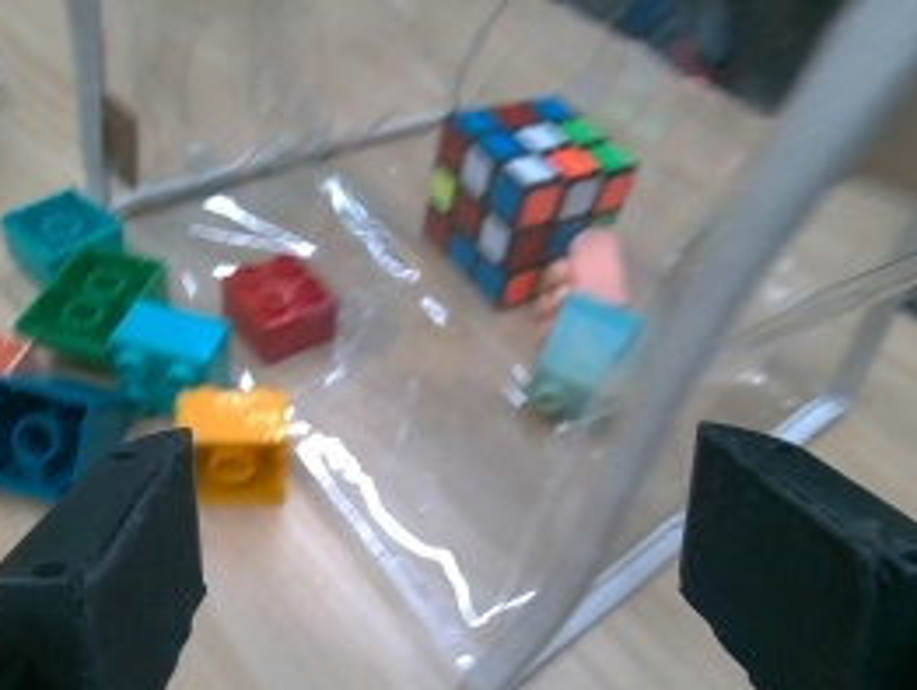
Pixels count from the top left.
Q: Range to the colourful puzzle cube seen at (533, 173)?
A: 27.2 cm
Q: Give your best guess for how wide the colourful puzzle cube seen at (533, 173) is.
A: 7.5 cm
